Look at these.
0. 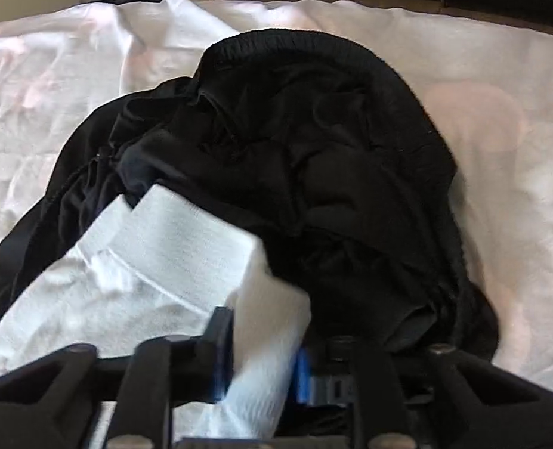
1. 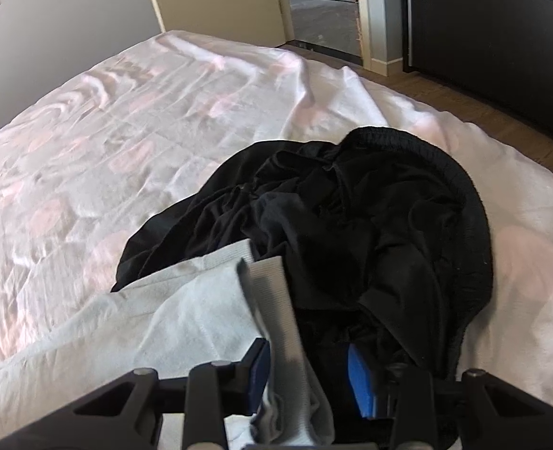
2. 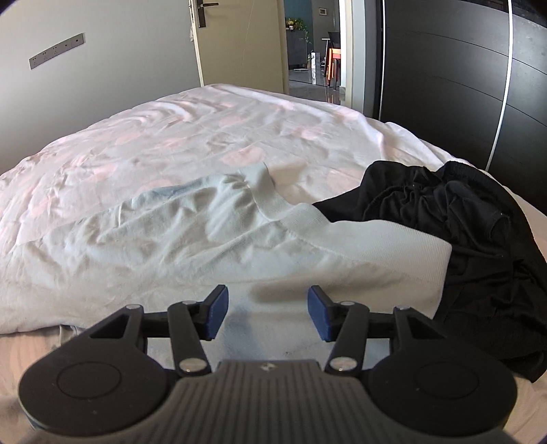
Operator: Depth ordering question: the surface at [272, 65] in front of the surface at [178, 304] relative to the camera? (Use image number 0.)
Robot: no
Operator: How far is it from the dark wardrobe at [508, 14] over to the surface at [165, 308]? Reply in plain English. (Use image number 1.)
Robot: My estimate is 135.2cm.
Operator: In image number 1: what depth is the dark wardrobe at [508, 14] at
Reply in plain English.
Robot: I'd say 88.7cm.
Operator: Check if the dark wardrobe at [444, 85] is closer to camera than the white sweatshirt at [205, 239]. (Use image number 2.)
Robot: no
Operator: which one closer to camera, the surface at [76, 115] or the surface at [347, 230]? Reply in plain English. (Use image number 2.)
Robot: The surface at [347, 230] is the nearer one.
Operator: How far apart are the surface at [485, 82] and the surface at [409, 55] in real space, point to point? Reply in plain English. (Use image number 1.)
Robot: The distance is about 40.8cm.
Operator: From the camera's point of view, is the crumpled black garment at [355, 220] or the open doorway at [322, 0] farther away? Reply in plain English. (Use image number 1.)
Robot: the open doorway
